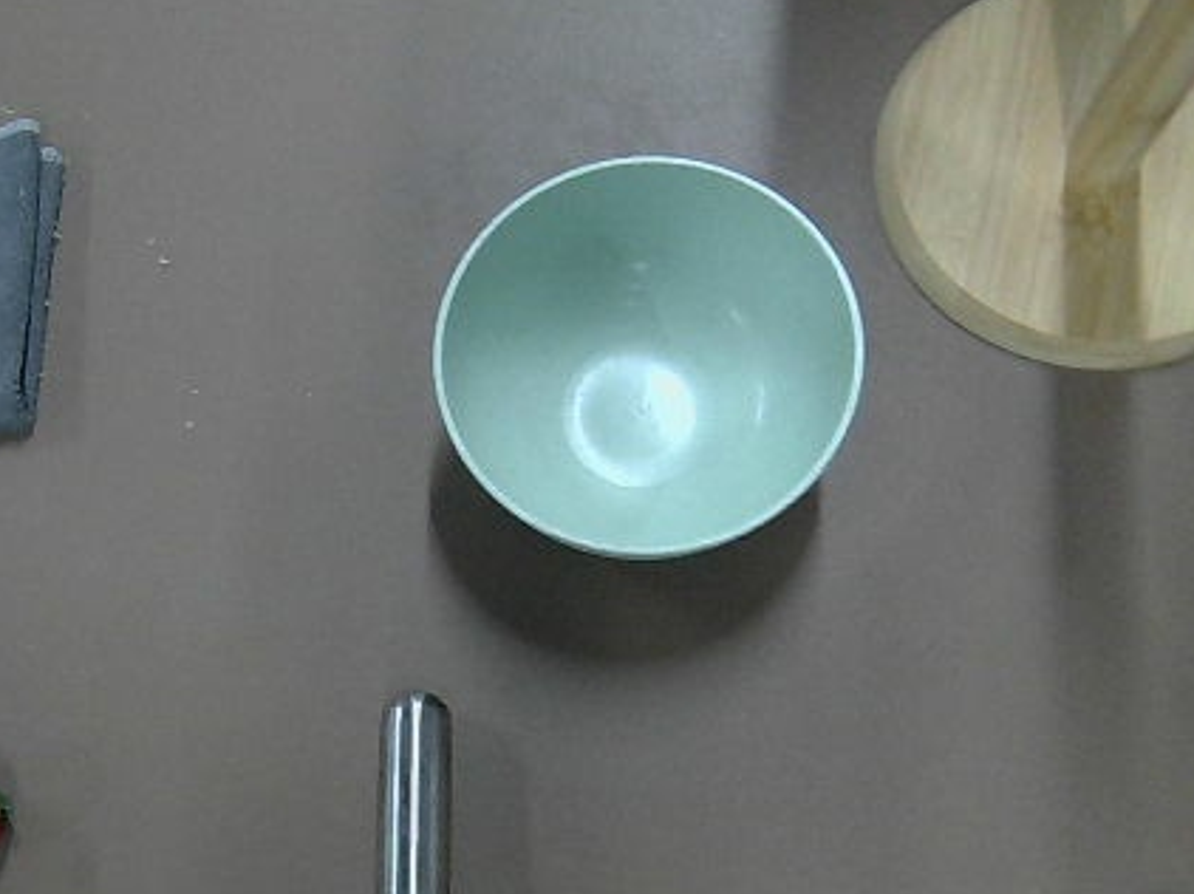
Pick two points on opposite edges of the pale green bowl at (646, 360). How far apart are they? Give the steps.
Actual size ≈ 13.4 cm
Edges: (434, 356), (861, 356)
Size in the image = 861 - 434 = 427 px
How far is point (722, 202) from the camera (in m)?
0.43
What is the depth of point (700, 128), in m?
0.49
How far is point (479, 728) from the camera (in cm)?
45.1
